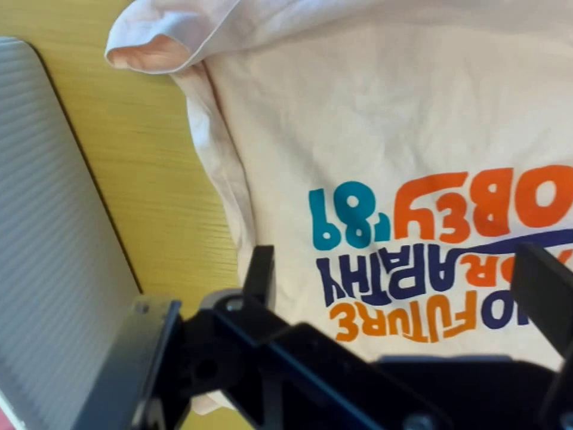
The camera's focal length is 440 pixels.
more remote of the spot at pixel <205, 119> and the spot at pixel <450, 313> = spot at pixel <450, 313>
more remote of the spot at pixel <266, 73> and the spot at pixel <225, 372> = spot at pixel <266, 73>
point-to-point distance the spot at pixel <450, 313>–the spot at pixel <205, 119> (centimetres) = 26
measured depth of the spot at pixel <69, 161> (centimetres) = 32
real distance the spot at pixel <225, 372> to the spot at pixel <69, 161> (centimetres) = 26
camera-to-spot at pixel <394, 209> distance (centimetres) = 33
